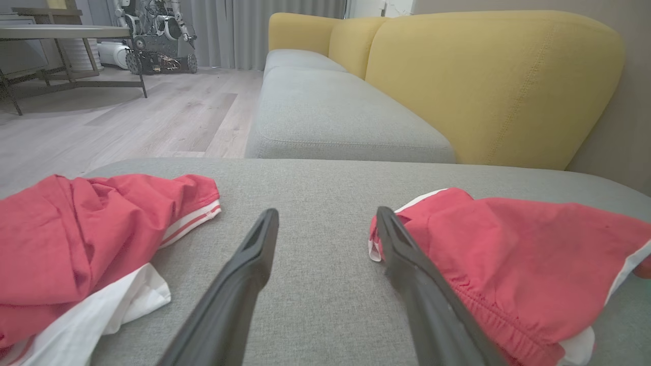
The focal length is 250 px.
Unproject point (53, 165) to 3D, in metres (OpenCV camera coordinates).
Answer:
(-1.121, -0.118, 0.962)

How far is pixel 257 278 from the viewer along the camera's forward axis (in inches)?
3.11

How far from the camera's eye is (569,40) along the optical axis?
0.500 metres

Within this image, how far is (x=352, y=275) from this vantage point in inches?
8.51

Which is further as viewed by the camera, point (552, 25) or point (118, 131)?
point (118, 131)

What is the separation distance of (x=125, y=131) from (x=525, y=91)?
1.705 m

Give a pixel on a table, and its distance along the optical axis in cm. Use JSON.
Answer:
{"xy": [61, 35], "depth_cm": 129.7}

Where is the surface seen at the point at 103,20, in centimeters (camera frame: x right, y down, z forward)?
(-257.4, -200.8, 268.8)

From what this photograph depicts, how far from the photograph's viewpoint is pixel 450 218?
17.8cm

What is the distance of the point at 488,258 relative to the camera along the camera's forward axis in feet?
0.518

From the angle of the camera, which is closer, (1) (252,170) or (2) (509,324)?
(2) (509,324)

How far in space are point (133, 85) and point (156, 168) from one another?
215.0 cm

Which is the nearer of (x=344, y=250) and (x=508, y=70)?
(x=344, y=250)

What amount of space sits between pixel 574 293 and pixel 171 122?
5.825ft

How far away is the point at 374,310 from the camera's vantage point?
192 mm

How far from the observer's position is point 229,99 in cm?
202.1

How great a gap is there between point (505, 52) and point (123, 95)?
236.5cm

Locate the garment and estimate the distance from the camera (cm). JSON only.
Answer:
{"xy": [508, 254], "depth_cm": 16.5}

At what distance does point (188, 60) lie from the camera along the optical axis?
2726 millimetres
